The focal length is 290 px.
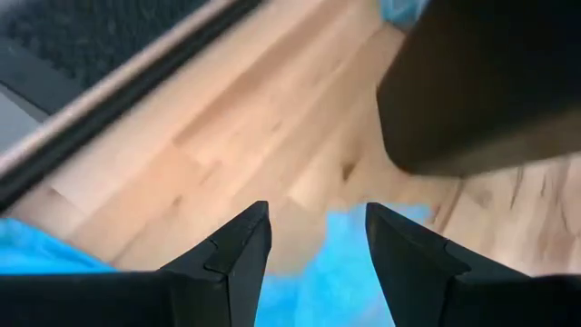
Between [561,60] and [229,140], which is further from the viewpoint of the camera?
[229,140]

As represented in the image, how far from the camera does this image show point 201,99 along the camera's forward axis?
1.084 ft

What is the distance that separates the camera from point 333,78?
0.386 meters

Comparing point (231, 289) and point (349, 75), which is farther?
point (349, 75)

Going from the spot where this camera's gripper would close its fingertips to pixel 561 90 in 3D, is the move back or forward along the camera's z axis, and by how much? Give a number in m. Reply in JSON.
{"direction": "forward", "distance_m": 0.062}

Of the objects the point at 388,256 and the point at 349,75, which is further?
the point at 349,75

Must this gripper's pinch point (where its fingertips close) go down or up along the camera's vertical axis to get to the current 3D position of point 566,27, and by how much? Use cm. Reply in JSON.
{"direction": "up", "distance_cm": 9.7}

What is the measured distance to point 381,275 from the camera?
9.2 centimetres

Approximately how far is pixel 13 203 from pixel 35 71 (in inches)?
13.66

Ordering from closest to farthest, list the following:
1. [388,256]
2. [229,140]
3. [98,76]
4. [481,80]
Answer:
[388,256] < [481,80] < [229,140] < [98,76]

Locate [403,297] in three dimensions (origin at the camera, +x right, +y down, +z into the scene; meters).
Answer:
(0.030, 0.035, 0.078)

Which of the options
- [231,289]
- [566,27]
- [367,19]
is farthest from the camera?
[367,19]

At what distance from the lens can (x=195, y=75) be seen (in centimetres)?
33.7

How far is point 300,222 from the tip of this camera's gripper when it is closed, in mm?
208

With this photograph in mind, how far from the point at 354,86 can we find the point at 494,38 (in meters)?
0.192

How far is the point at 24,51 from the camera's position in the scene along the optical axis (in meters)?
0.488

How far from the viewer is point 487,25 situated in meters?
0.213

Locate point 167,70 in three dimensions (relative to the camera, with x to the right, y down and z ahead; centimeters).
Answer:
(-13.8, -10.6, 32.3)

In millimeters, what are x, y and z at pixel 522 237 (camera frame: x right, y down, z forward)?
(300, 93, 379)

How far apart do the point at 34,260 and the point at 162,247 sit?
9.1 cm

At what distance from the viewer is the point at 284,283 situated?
0.290 meters

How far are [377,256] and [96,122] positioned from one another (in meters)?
0.302

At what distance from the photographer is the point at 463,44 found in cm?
23.7

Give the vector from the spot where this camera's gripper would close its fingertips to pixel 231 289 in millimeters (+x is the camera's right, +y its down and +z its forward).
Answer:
(-23, 7, -47)

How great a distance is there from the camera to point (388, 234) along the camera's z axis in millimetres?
85

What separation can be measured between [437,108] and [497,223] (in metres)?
0.208

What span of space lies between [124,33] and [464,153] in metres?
0.595
